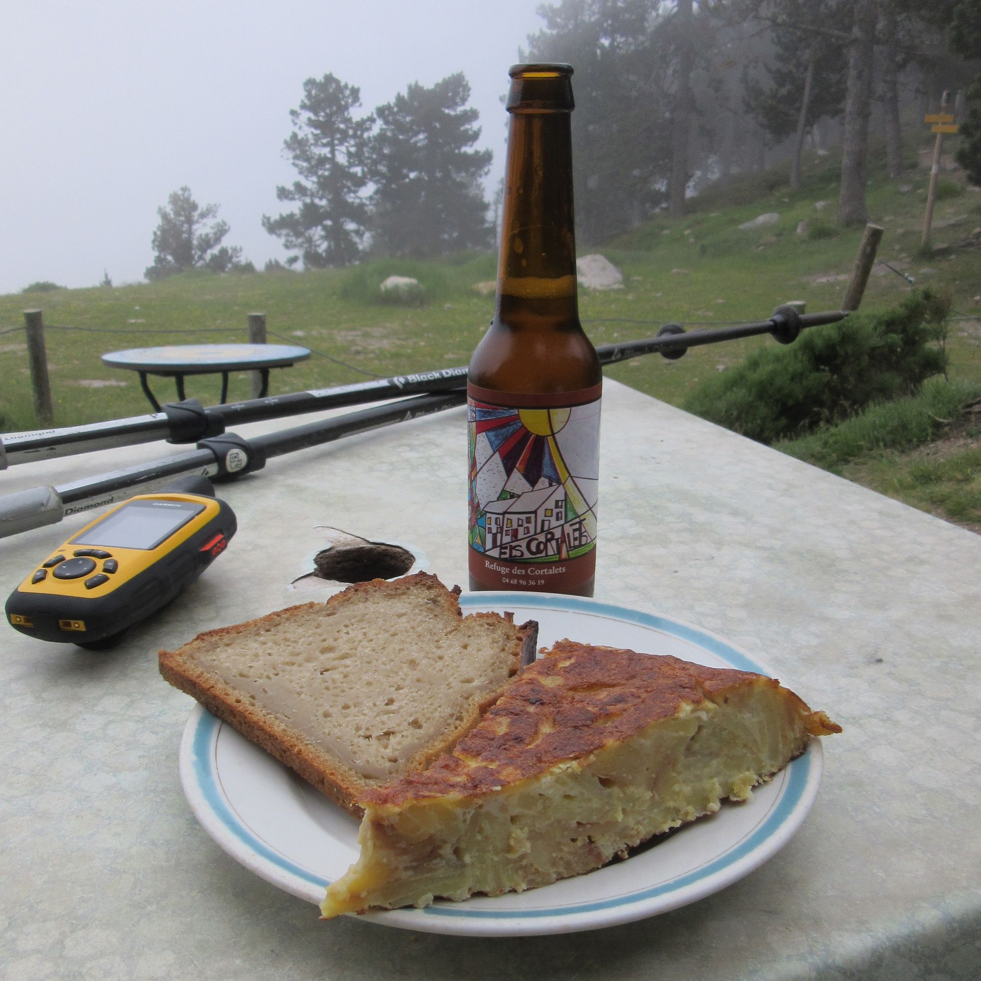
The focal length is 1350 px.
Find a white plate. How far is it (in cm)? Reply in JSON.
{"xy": [582, 901], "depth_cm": 40.6}
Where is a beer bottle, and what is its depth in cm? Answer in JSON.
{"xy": [533, 370], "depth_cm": 55.8}
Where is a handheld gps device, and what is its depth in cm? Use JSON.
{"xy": [123, 565], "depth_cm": 59.3}
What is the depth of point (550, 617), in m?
0.56
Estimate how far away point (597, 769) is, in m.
0.43
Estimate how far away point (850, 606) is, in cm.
65.6
